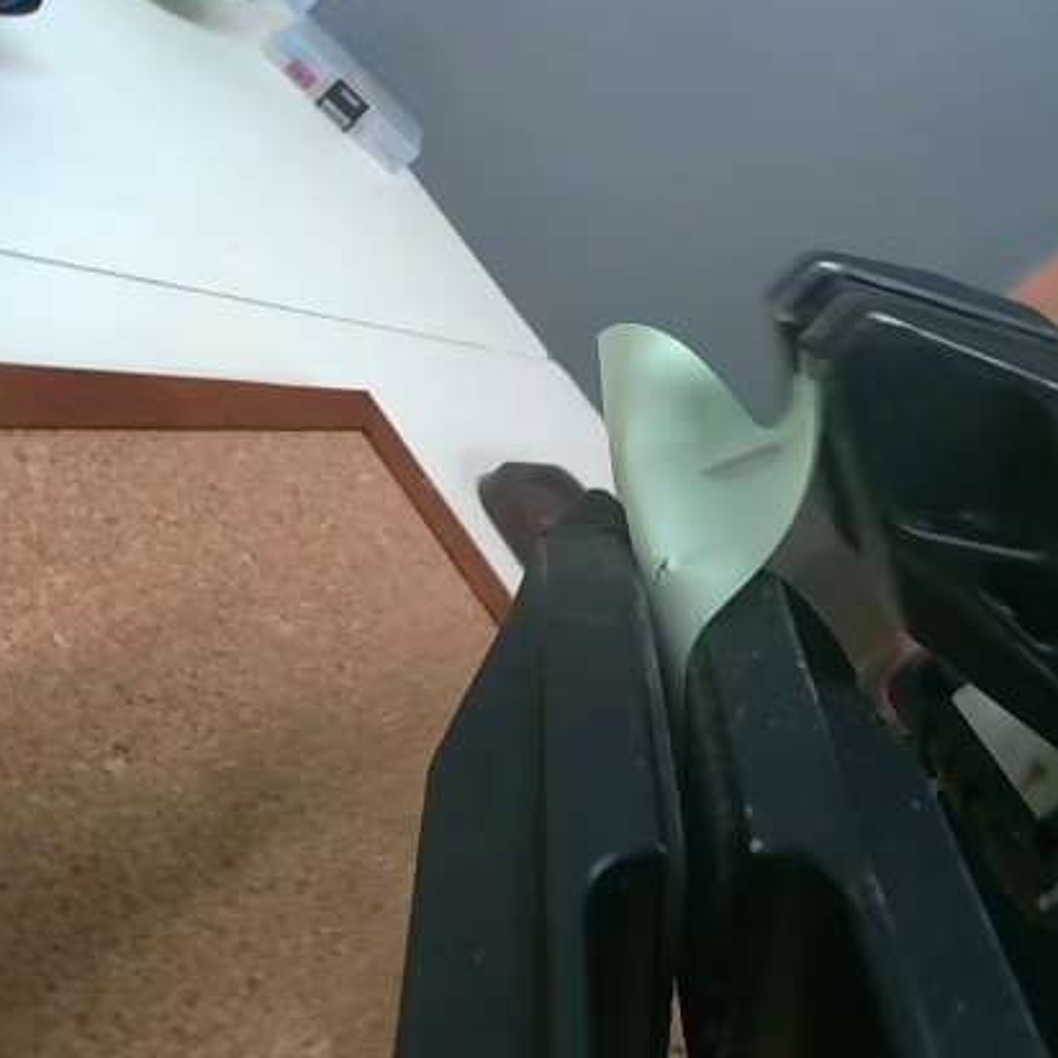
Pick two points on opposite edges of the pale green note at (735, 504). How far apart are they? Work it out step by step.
Actual size ≈ 1.5 cm
Opposite edges: (628, 517), (802, 497)
Apparent size = √((802 − 628)² + (517 − 497)²) = 175 px
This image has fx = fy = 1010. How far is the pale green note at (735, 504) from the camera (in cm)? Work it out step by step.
Depth = focal length × actual size / apparent size = 1010 × 1.5 / 175 = 8.7 cm
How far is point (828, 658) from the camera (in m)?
0.071
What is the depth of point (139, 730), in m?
0.188
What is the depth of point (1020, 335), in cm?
9.4
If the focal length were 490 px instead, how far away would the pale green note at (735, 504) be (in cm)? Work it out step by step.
Depth = focal length × actual size / apparent size = 490 × 1.5 / 175 = 4.2 cm
